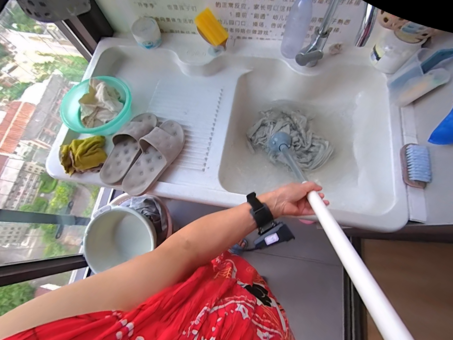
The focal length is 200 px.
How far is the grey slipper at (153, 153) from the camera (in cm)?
61.8
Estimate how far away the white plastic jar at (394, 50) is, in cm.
63.3
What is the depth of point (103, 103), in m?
0.66
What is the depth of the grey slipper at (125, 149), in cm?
63.9
